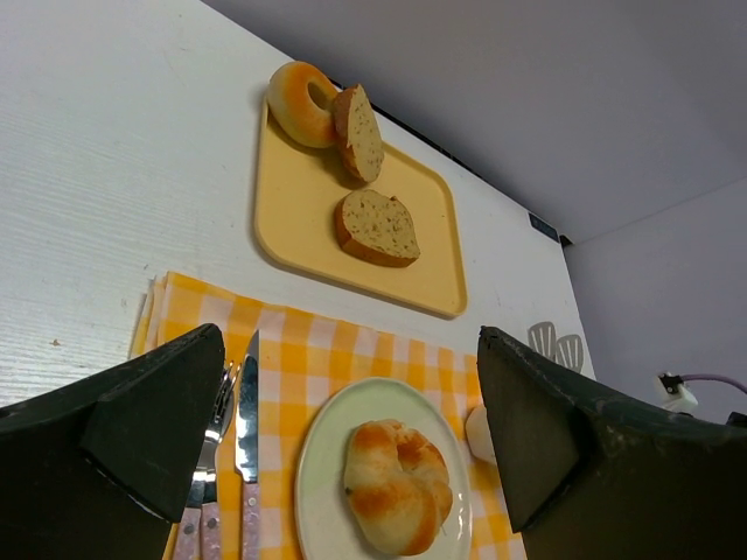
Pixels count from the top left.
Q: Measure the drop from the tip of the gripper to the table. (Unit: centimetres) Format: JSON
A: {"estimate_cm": 22.6}
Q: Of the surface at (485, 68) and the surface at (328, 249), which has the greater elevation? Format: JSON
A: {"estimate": "surface at (485, 68)"}
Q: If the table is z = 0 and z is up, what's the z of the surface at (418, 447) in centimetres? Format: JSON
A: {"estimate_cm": 3.2}
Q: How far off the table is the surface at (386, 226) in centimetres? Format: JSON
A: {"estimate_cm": 2.6}
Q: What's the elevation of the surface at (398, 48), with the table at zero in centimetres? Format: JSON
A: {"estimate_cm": 7.6}
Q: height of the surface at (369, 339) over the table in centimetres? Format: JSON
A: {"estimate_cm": 1.6}
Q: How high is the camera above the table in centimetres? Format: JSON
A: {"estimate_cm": 33.6}
